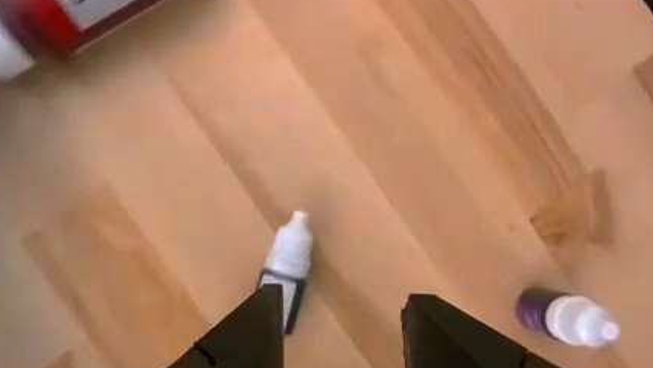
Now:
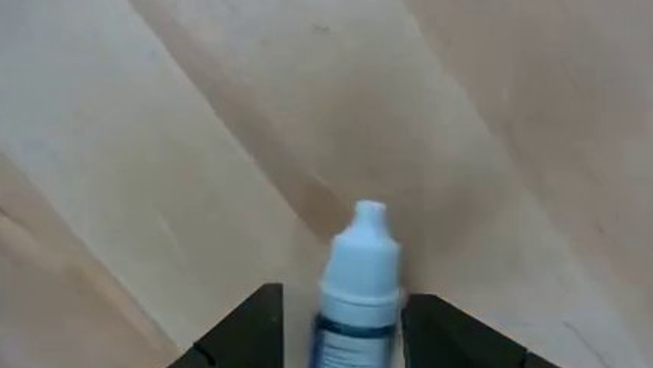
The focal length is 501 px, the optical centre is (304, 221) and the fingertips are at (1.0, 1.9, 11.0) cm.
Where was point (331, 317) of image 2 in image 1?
[271, 268]
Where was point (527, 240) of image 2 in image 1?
[397, 242]
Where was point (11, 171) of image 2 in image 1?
[112, 195]
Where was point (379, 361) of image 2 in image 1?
[294, 295]
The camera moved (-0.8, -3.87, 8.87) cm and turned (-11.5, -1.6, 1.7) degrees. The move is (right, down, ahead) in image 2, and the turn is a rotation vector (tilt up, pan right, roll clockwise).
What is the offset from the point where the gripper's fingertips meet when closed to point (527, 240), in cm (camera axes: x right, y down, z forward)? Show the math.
Same point in image 1: (397, 242)
Lens distortion: small
With the camera's turn undone = (397, 242) rotated by (11.5, 1.6, -1.7) degrees = (412, 138)
Shift in x = 412 - 527 = -115 px
Pixels from centre = 412 - 304 = 108 px
Depth = (focal length · move right - pixels from centre · move ahead) / shift = (501 · (-0.8) - 108 · 8.87) / (-115) = (-400.8 - 957.96) / (-115) = -1358.76 / (-115) = 11.8 cm
Right of the camera = (x - centre x) · depth / focal length = (527 - 304) · 11.8 / 501 = 5.3 cm
Down from the camera = (y - centre y) · depth / focal length = (240 - 221) · 11.8 / 501 = 0.4 cm
From the fingertips = (right, down, depth) - fingertips = (5.3, 0.4, 11.8) - (1.0, 1.9, 11.0) = (4.3, -1.5, 0.8) cm
If I closed now, would that point be between the fingertips? maybe
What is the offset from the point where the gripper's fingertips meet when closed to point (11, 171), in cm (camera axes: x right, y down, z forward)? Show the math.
Same point in image 1: (112, 195)
Lens distortion: small
With the camera's turn undone = (112, 195) rotated by (11.5, 1.6, -1.7) degrees = (120, 98)
Shift in x = 120 - 11 = 109 px
Pixels from centre = 120 - 304 = -184 px
Depth = (focal length · move right - pixels from centre · move ahead) / shift = (501 · (-0.8) - (-184) · 8.87) / 109 = (-400.8 - (-1632.08)) / 109 = 1231.28 / 109 = 11.3 cm
Right of the camera = (x - centre x) · depth / focal length = (11 - 304) · 11.3 / 501 = -6.6 cm
Down from the camera = (y - centre y) · depth / focal length = (171 - 221) · 11.3 / 501 = -1.1 cm
From the fingertips = (right, down, depth) - fingertips = (-6.6, -1.1, 11.3) - (1.0, 1.9, 11.0) = (-7.6, -3.0, 0.3) cm
If I closed now, would that point be between the fingertips? no
